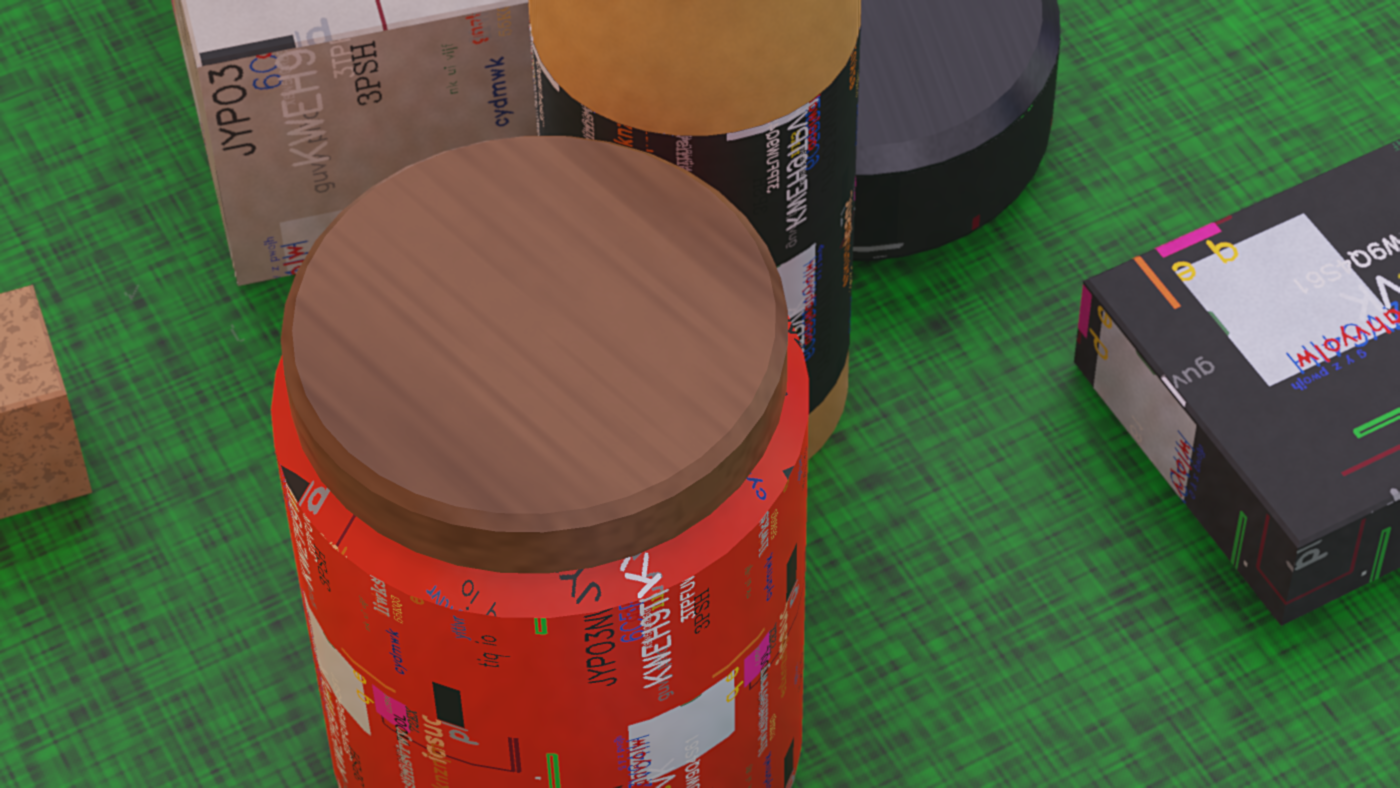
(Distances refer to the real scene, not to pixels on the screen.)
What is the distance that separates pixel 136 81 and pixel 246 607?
0.141 meters

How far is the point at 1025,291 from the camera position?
0.712m

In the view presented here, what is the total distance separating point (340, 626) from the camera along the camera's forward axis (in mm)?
566

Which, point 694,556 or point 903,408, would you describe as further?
point 903,408

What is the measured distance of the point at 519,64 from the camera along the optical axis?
26.94 inches

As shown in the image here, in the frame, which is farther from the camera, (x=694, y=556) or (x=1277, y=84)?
(x=1277, y=84)

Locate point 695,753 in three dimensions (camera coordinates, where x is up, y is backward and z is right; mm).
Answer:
(-60, -582, -1)

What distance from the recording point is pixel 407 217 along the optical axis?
1.838ft

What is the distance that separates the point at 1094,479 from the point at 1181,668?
0.046 m

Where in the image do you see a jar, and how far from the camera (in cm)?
(548, 477), 52.8 cm

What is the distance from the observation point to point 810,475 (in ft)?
2.244

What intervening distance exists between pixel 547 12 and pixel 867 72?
4.88 inches

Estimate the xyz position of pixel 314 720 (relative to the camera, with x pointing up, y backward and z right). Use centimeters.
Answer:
(-6.1, -65.1, -7.2)

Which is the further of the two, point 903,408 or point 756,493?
point 903,408

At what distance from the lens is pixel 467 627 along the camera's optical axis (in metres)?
0.541

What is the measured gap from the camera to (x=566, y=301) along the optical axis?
0.549 meters

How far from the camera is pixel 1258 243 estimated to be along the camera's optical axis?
26.90 inches

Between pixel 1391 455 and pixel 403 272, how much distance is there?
20.4cm
